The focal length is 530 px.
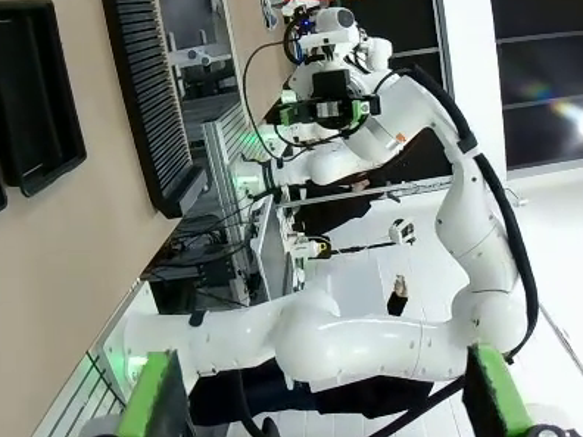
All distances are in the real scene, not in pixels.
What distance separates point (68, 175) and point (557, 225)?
196.05 inches

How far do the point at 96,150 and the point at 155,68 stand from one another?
258mm

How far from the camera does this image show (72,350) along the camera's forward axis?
54.9cm

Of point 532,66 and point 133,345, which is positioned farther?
point 532,66

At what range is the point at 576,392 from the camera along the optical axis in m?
2.964

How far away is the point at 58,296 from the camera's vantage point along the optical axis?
0.539 meters

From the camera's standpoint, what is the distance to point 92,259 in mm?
628

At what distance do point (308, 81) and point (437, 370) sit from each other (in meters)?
0.529

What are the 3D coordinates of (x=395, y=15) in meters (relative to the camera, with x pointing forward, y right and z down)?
(5.404, 1.112, -2.203)

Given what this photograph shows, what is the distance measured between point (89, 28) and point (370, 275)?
6.225ft

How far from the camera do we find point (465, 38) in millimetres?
5278

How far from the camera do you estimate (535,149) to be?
5.645 meters

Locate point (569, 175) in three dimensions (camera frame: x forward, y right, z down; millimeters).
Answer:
(5487, 3161, -463)

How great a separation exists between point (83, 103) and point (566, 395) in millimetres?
3345

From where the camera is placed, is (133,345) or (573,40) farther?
(573,40)

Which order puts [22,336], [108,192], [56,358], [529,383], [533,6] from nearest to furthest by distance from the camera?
1. [22,336]
2. [56,358]
3. [108,192]
4. [529,383]
5. [533,6]

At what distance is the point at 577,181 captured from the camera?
5.306 metres

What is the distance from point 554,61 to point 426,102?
5.436m

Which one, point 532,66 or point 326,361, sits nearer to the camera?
point 326,361

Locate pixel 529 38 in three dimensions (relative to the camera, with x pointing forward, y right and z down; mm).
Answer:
(5216, 2608, -1969)

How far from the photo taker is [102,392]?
82.3 cm

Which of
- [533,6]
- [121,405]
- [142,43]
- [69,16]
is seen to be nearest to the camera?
[69,16]

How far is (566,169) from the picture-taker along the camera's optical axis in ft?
18.474
